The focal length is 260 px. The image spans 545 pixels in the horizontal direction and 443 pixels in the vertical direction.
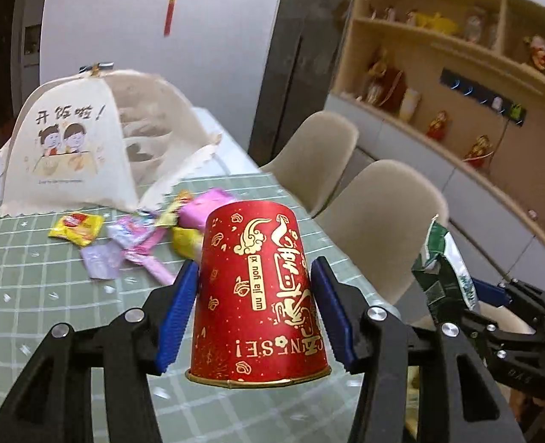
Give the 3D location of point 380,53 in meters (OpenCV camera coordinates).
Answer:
(0.654, -0.961, 1.203)

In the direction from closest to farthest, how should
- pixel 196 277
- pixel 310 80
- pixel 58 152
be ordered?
pixel 196 277 → pixel 58 152 → pixel 310 80

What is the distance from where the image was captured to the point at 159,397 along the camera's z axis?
0.244 m

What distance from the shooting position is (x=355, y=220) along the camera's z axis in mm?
912

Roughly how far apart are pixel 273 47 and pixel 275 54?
81mm

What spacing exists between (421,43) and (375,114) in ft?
1.659

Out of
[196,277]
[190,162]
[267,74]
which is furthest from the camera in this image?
[267,74]

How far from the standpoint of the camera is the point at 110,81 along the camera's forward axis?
22.16 inches

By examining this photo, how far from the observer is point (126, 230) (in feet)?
1.355

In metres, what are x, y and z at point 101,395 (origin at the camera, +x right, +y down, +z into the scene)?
(-0.201, 0.221, 0.215)

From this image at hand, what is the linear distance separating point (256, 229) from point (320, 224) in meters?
0.912

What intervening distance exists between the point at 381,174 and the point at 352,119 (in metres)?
0.522

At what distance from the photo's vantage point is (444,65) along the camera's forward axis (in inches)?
35.95

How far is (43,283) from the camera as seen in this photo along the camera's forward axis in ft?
0.952

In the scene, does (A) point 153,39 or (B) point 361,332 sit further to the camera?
(A) point 153,39

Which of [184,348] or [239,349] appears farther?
[184,348]

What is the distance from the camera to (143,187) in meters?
0.522

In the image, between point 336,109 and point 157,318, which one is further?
point 336,109

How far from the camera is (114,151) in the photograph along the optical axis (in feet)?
1.453

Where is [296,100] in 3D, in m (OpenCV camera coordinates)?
(0.168, -0.799, 1.605)

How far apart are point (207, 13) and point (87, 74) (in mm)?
1415

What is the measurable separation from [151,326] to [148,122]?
0.808 meters

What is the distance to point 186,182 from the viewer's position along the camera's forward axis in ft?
2.007
